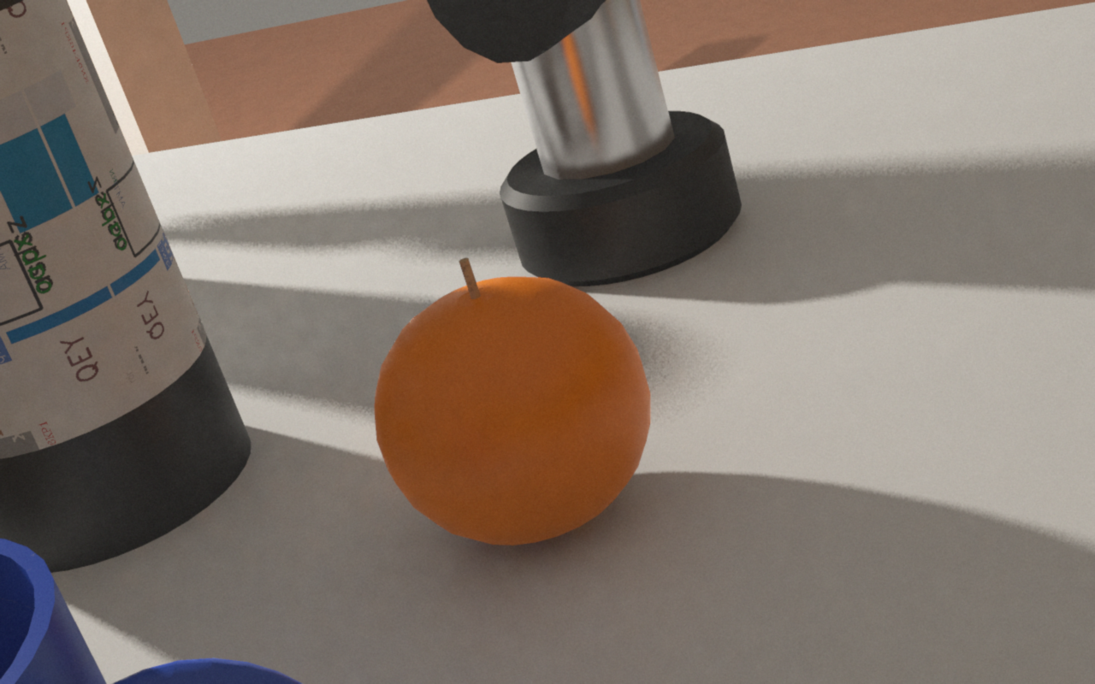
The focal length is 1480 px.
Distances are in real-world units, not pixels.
Prompt: How far is point (362, 409) away from point (39, 460)?
Response: Around 10.4 cm.

Prompt: Tell me how far into the scene point (362, 409) sits, measured from the camera.
Response: I'd say 48.0 cm.

Prompt: If I'm looking through this camera, how far away is point (1032, 481)?
Response: Close to 34.3 cm.

Prompt: Which object, point (463, 118) or point (39, 460), has more distance to the camera?
Response: I'd go with point (463, 118).

Prompt: Which is nearer to us in this shot, point (240, 66) or point (570, 473)?
Response: Point (570, 473), I think.

Prompt: Work out how far point (583, 442) is from the camera's viewpoint.
Response: Looks like 34.7 cm.

